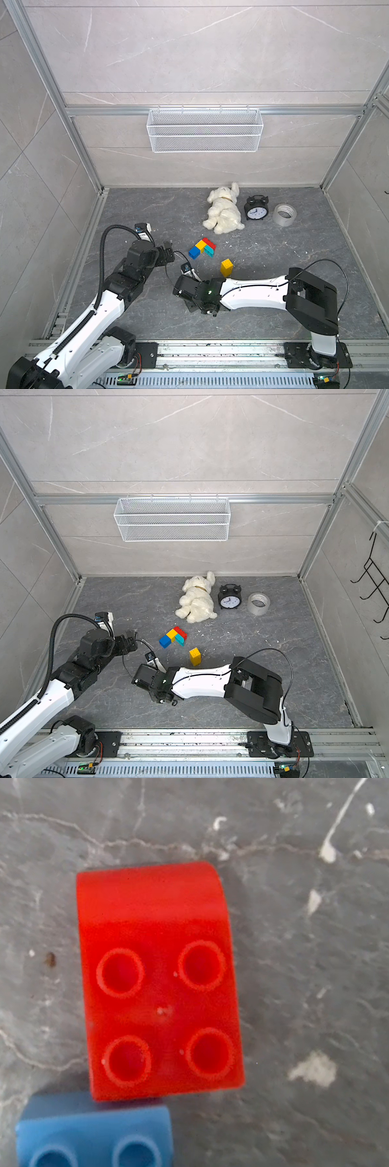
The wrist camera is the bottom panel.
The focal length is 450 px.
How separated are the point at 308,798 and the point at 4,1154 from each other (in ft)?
0.362

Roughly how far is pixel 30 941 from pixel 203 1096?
5.5cm

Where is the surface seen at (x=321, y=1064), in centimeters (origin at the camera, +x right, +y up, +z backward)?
(2.9, -2.0, -11.9)

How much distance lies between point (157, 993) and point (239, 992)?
1.19 inches

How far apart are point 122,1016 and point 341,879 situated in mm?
66

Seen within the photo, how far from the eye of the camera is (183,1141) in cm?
11.3

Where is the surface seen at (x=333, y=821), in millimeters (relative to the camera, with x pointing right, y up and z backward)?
(33, 36, -119)

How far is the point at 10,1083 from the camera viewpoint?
0.105m

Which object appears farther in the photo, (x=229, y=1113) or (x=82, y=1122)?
(x=229, y=1113)

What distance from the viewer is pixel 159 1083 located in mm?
92

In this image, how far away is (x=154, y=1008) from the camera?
9.1 centimetres

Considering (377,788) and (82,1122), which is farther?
(377,788)

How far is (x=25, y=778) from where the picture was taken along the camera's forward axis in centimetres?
10.4

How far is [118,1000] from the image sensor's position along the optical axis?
89 millimetres

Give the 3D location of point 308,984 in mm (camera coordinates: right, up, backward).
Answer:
(26, -2, -118)

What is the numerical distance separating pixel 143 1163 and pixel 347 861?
0.082 metres

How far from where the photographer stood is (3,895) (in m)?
0.103

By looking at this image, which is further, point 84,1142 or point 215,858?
point 215,858

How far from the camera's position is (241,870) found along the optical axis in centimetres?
11.5

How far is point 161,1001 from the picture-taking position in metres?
0.091

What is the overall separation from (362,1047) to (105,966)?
69mm
